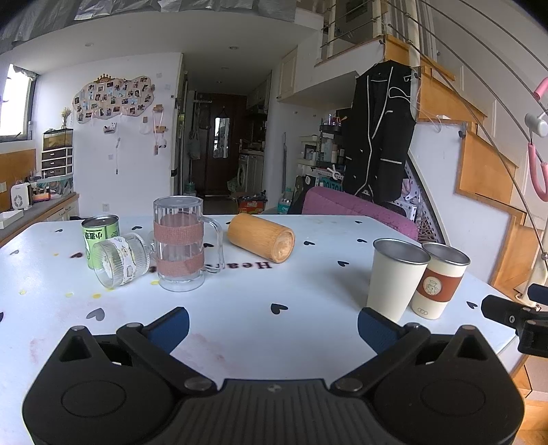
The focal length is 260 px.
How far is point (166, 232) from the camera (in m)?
0.325
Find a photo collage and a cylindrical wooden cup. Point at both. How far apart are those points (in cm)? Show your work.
Photo collage: at (111, 98), depth ≈ 184.4 cm
Cylindrical wooden cup: at (269, 240), depth ≈ 45.8 cm
Gap across the image ≈ 220.8 cm
Depth gap = 184.4 - 45.8 = 138.6 cm
Distance = √(gap across the image² + depth gap²) = √(220.8² + 138.6²) = 260.7 cm
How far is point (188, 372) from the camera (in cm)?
6.3
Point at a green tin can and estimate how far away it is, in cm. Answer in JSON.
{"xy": [99, 227], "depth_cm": 35.5}
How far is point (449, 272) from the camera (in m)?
0.289
